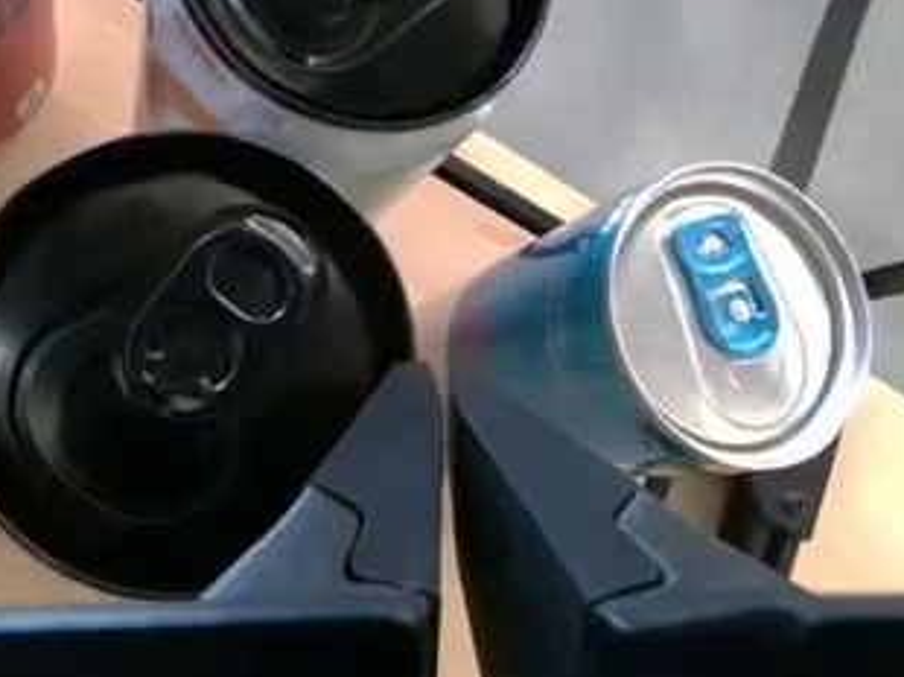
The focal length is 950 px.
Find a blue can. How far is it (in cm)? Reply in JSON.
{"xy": [680, 337], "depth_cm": 15.4}
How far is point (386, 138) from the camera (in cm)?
12.5
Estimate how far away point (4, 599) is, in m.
0.241
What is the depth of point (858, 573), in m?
0.344
